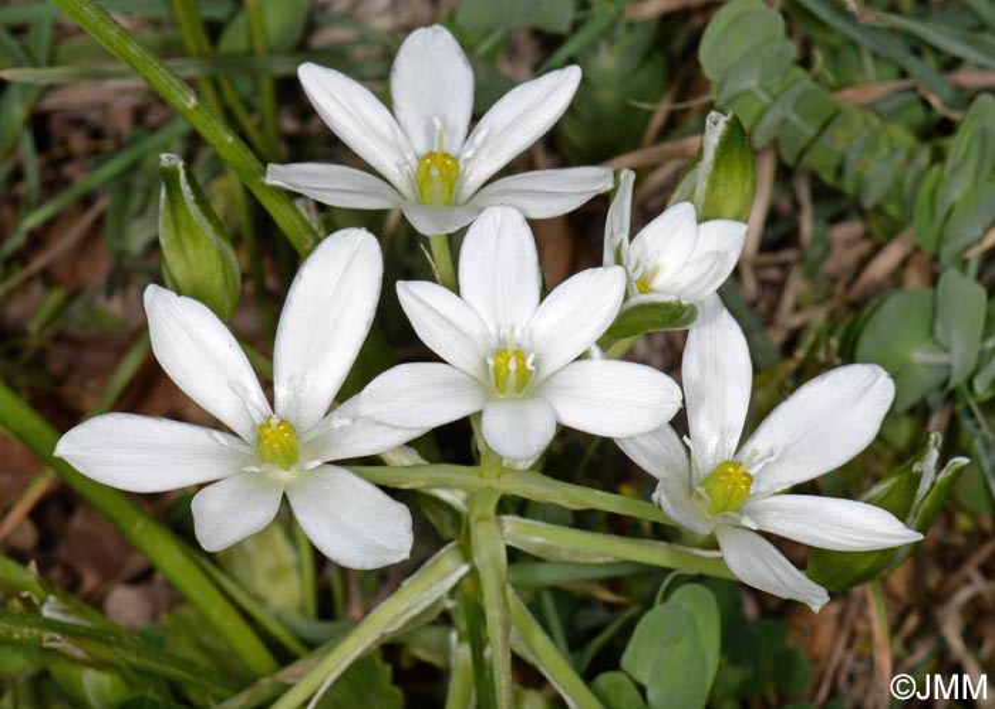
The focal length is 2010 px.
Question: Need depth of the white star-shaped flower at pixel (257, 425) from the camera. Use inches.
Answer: 8.8 in

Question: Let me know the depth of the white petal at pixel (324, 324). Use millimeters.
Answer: 224 mm

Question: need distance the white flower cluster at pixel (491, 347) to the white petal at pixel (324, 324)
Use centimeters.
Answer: 1.9 cm

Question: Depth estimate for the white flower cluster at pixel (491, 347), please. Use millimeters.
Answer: 223 mm

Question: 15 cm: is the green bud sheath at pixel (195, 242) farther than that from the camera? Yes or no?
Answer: Yes

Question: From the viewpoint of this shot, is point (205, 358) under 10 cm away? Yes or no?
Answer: No

